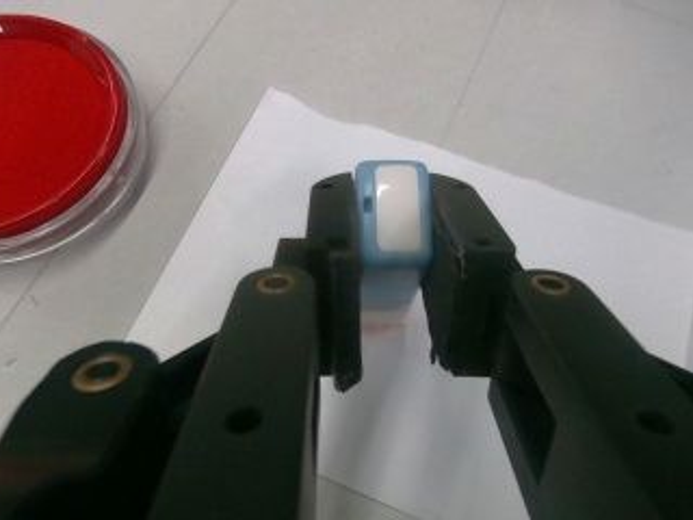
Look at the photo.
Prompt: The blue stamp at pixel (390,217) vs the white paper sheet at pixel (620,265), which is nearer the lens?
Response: the blue stamp

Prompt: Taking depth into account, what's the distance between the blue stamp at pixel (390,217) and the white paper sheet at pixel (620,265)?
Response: 3.3in

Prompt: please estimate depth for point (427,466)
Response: 4.6in

